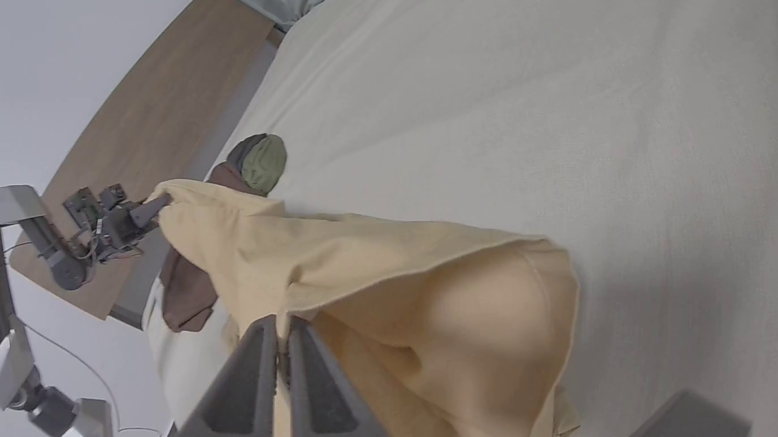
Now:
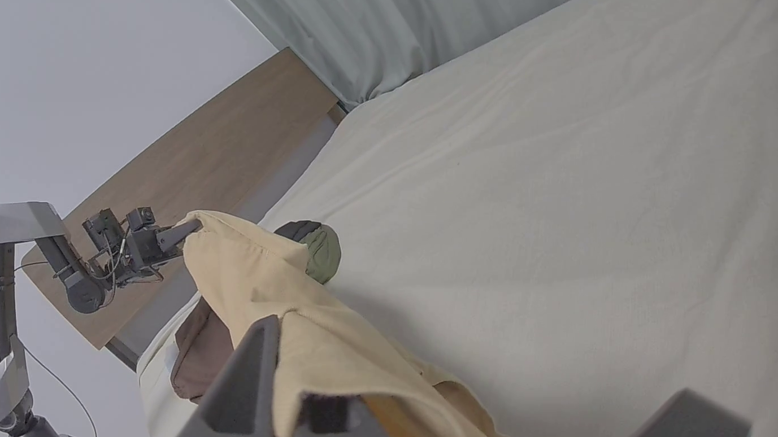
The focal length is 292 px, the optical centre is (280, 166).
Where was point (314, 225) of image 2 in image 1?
[260, 137]
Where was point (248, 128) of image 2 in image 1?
[189, 70]
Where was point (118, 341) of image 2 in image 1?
[119, 307]
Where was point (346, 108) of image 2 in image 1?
[283, 29]
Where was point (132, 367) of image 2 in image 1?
[138, 326]
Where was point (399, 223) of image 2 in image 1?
[332, 107]
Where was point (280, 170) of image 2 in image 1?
[231, 104]
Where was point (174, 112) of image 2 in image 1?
[112, 75]
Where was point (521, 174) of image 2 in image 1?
[434, 26]
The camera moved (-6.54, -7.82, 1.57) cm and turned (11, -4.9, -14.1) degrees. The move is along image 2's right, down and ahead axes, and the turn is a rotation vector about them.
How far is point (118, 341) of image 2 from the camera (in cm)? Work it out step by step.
Match in image 1: (119, 307)
Lens distortion: too large to triangulate
Depth by eye ~ 81.0 cm
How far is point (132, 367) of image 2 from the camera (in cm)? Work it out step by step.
Match in image 1: (138, 326)
Lens distortion: too large to triangulate
Depth by eye ~ 78.2 cm
